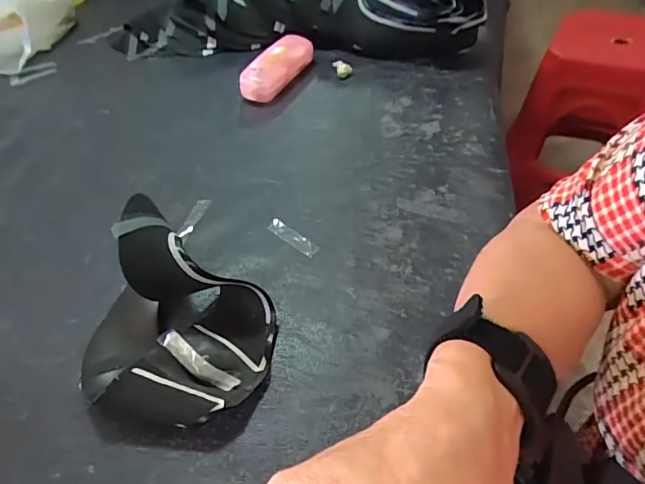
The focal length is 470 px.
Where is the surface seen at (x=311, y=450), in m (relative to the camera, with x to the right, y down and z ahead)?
(-0.009, 0.151, 0.342)

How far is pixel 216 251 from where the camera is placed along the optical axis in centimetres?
46.2

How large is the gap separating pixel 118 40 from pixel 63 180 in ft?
1.100

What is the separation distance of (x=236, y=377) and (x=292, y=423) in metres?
0.056

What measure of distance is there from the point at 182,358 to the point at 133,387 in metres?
0.043

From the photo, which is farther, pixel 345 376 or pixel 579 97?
pixel 579 97

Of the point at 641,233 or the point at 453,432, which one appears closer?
the point at 453,432

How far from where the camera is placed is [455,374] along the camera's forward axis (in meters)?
0.187

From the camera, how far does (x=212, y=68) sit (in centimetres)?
63.1

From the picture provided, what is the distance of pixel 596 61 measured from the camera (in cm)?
103.9

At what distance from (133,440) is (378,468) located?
0.263m

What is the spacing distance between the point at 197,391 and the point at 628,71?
1.124m

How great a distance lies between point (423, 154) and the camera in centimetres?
52.8

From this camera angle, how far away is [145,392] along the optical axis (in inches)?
13.22

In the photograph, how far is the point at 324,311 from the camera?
1.360 ft

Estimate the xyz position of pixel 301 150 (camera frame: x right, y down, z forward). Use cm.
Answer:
(-2.5, -10.5, 53.9)

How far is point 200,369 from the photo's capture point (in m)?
0.362

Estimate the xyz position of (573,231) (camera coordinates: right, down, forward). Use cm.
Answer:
(14.2, -0.6, 28.0)

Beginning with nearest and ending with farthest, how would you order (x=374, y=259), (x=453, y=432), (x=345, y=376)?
(x=453, y=432)
(x=345, y=376)
(x=374, y=259)

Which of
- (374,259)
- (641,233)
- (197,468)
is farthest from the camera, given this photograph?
(374,259)

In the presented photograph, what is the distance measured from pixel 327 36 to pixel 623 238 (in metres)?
0.468

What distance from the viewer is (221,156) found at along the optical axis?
53.0cm
